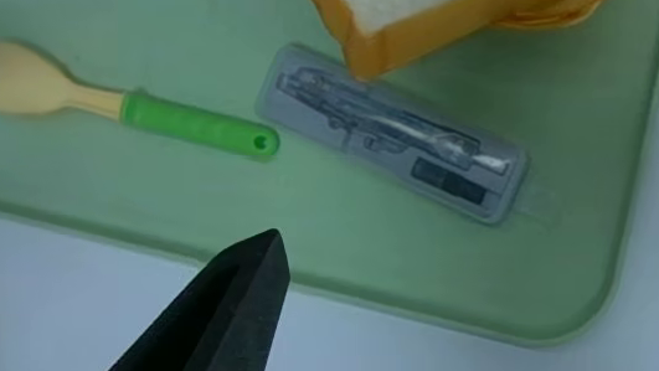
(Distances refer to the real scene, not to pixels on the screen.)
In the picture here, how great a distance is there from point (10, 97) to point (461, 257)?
23.8 cm

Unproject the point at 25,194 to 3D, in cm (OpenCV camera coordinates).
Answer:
(-14.9, 0.7, 45.6)

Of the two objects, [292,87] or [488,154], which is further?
[292,87]

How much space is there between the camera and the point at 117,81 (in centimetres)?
44.1

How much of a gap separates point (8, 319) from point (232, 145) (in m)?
0.15

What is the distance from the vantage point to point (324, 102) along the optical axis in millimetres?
380

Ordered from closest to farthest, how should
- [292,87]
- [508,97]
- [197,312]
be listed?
[197,312] < [508,97] < [292,87]

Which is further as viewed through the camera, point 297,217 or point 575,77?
point 297,217

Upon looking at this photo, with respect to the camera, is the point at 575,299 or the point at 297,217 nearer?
the point at 575,299

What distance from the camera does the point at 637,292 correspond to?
1.036 feet

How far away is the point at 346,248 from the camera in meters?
0.38

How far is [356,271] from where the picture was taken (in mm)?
371

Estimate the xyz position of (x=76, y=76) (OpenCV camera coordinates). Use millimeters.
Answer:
(-121, -52, 451)

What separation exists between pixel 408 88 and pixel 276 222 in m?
0.09

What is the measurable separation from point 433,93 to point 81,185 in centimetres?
18.8

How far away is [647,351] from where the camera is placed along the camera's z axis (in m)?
0.31

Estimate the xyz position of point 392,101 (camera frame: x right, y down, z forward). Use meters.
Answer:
(0.029, -0.037, 0.362)

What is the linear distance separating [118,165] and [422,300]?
0.17 metres

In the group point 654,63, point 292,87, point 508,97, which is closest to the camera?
point 654,63

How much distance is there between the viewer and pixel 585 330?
12.70 inches

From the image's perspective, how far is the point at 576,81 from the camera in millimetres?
339

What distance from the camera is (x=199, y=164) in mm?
414

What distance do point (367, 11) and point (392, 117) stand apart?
0.09 meters
